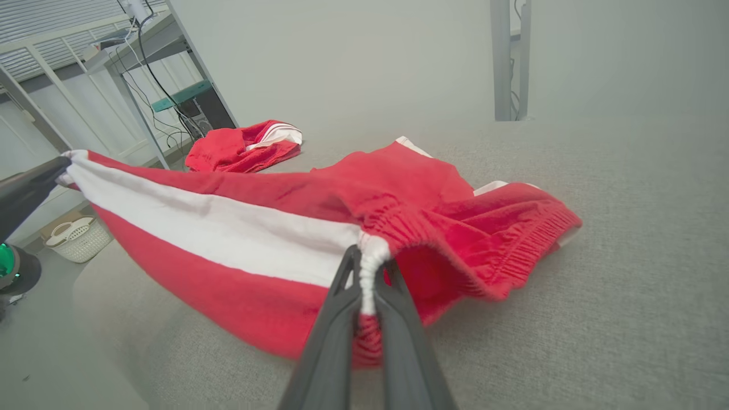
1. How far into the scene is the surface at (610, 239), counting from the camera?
About 18.8 cm from the camera.
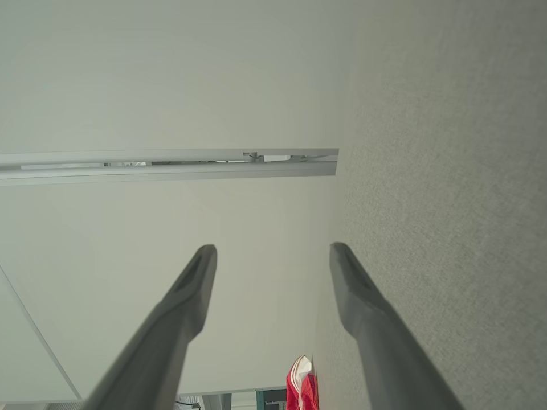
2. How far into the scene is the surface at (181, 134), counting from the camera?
About 66.2 cm from the camera.
